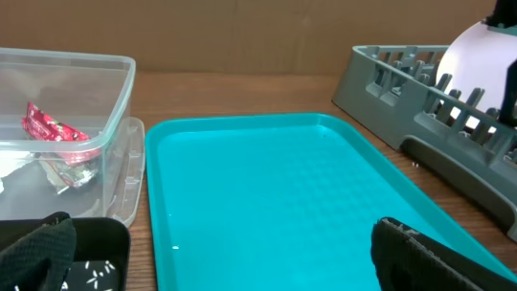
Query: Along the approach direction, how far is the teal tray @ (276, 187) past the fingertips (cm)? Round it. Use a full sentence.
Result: The approach depth from the fingertips to the teal tray @ (276, 187) is about 21cm.
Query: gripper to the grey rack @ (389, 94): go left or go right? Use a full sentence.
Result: In the photo, the grey rack @ (389, 94) is found to the right of the gripper.
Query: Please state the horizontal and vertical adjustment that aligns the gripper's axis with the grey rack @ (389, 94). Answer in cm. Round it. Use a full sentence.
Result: The alignment correction needed for the grey rack @ (389, 94) in the gripper's frame is 24cm to the right and 9cm down.
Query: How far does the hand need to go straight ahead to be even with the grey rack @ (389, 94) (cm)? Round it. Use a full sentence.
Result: Along the tool axis, the grey rack @ (389, 94) sits beyond the tool tip by 35cm.
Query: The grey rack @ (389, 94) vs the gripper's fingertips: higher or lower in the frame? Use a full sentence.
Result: The grey rack @ (389, 94) is higher in the frame.
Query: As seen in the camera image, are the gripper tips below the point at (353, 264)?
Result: No.
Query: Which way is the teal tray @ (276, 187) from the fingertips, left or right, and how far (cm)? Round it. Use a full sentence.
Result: The horizontal offset in the image from the tool tip to the teal tray @ (276, 187) is 6cm to the right.
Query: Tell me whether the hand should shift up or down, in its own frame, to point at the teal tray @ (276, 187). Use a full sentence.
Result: In the tool frame, pointing straight at the teal tray @ (276, 187) requires the gripper to move down.
